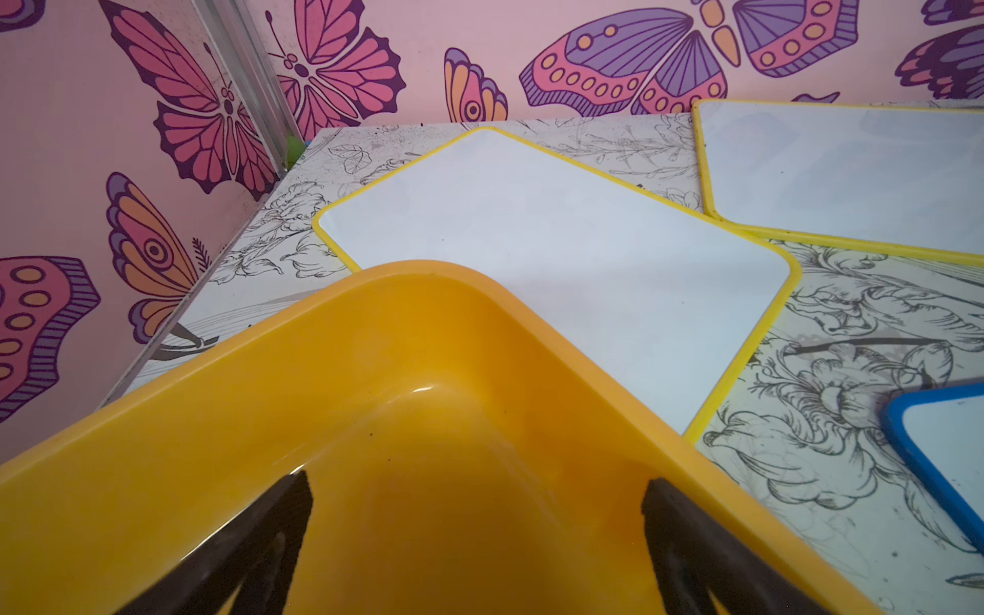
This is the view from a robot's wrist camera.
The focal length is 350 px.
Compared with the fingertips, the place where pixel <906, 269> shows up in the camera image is higher.
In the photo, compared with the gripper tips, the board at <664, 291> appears higher.
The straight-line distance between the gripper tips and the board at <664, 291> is 177 mm.
